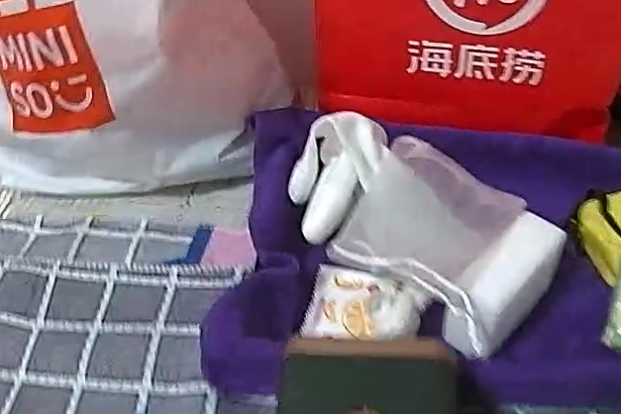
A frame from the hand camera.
Which direction, right or left, gets the purple towel at (245, 314) over to the white glove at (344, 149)?

right

The white glove stays where it is. Does the purple towel at (245, 314) need to move up or down in the image to get there?

up

